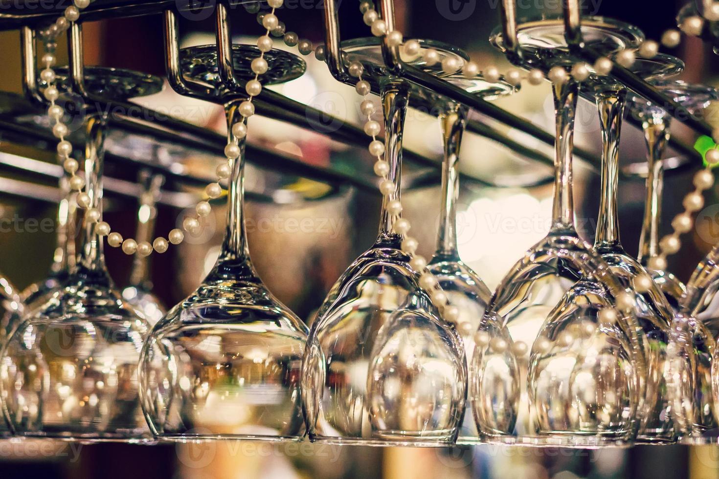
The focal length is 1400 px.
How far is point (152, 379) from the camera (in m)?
0.680
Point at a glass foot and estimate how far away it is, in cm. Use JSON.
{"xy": [554, 42], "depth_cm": 61.8}
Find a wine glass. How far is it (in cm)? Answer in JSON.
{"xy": [541, 304], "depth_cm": 64.0}
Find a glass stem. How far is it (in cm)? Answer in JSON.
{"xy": [235, 217], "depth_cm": 72.7}
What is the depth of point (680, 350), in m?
0.639
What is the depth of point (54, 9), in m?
0.763
